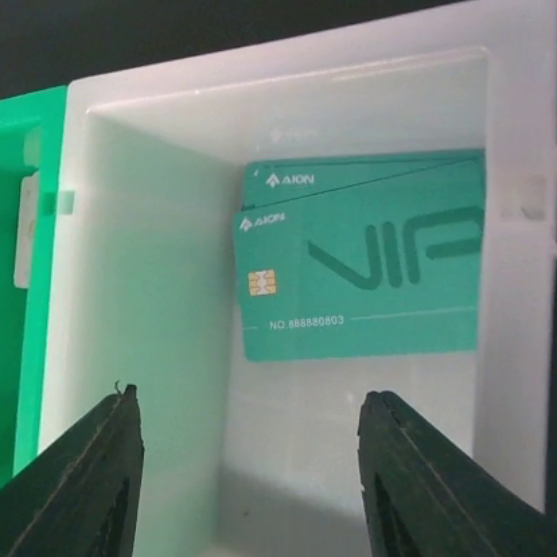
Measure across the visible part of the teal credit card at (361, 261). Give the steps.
Physical size ~ 5.5 cm
Edges: (357, 185), (367, 356)
Size in the image = sqrt((367 - 357)**2 + (356 - 185)**2) = 171 px
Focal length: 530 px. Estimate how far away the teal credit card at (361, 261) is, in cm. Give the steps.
Distance from the camera = focal length * physical size / size in the image = 530 * 5.5 / 171 = 17.0 cm
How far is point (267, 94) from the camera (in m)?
0.127
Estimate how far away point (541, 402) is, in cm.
8.7
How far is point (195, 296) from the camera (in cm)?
19.4
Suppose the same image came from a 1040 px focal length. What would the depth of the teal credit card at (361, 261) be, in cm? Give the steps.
Distance from the camera = focal length * physical size / size in the image = 1040 * 5.5 / 171 = 33.5 cm
